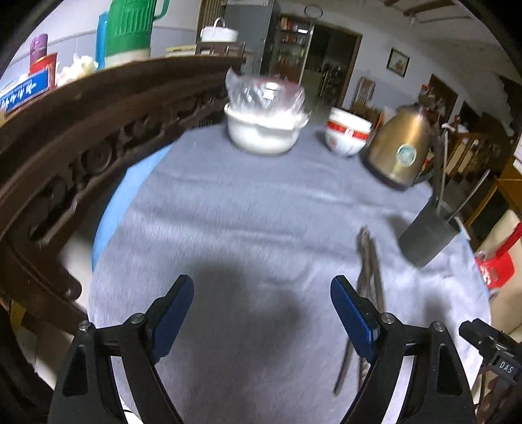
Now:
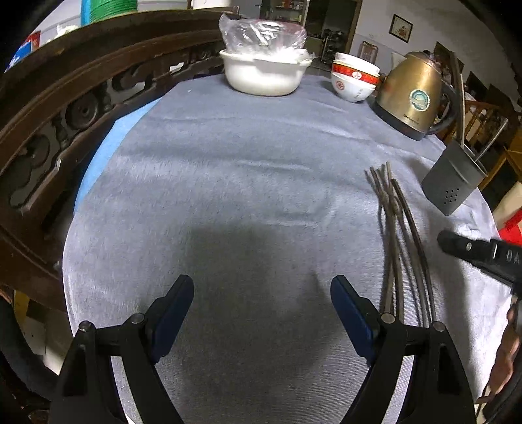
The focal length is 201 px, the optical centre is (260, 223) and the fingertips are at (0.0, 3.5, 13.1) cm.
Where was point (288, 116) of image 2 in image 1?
[282, 181]
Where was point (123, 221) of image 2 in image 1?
[143, 275]
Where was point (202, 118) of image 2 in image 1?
[206, 179]
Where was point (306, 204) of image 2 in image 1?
[290, 271]
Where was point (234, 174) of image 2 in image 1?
[234, 244]
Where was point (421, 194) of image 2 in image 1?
[395, 252]
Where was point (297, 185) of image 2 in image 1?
[284, 254]
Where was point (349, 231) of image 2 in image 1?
[324, 293]
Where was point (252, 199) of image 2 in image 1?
[248, 267]
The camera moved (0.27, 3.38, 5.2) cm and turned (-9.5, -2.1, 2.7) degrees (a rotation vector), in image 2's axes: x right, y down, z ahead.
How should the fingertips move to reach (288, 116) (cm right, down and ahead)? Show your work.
Same point in image 1: (282, 181)
Lens distortion: too large to triangulate
Depth ≈ 28.0 cm
Right of the camera ≈ 4.5 cm
Down from the camera ≈ -16.7 cm
From the fingertips = (right, down, depth) - fingertips = (4.5, -16.7, 28.0) - (0.0, 3.5, 13.1) = (4.5, -20.2, 14.9) cm
Between the fingers? no
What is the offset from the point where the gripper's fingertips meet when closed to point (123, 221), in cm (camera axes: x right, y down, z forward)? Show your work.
Same point in image 1: (143, 275)
Lens distortion: too large to triangulate
Depth ≈ 15.0 cm
Right of the camera ≈ -12.3 cm
Down from the camera ≈ -0.2 cm
From the fingertips = (right, down, depth) - fingertips = (-12.3, -0.2, 15.0) - (0.0, 3.5, 13.1) = (-12.3, -3.7, 1.9) cm
Between the fingers? no
